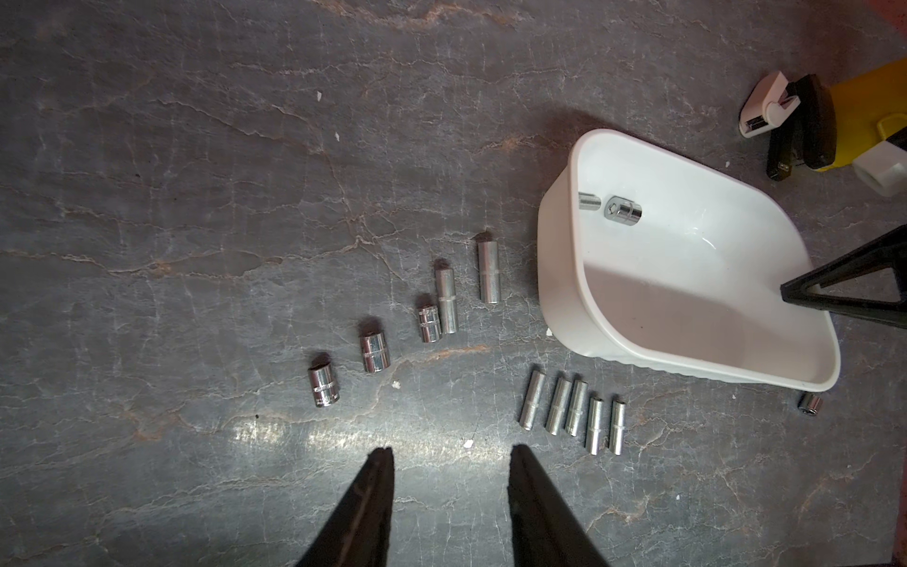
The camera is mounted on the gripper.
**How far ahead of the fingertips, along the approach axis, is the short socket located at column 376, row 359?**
12.1 cm

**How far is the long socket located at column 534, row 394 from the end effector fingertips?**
20.0 cm

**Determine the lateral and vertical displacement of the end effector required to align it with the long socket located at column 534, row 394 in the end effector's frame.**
Right: 7.3 cm / down: 12.0 cm

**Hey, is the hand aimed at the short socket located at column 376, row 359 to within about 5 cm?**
Nope

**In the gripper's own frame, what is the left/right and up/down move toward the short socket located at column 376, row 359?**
Left: 5.4 cm / down: 6.5 cm

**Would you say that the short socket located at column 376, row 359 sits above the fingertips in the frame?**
Yep

